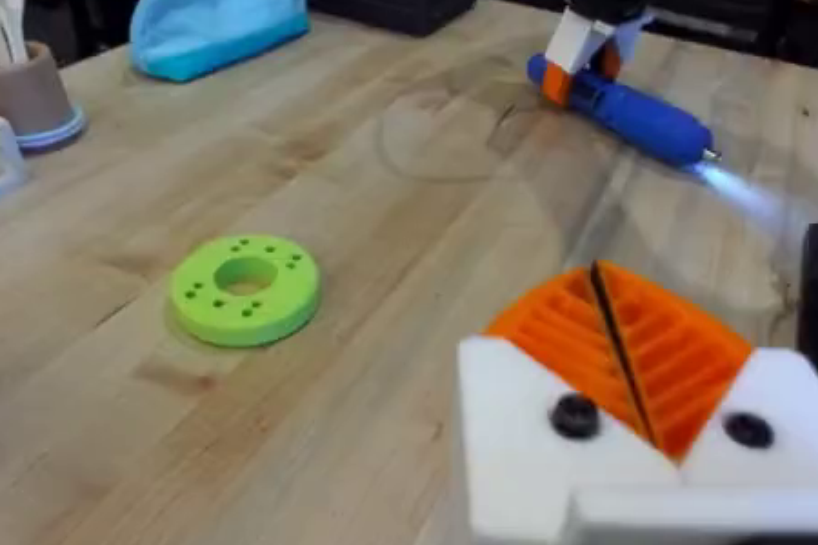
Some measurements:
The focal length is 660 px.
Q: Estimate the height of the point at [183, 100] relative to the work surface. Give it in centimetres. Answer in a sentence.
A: It's 0.0 cm up.
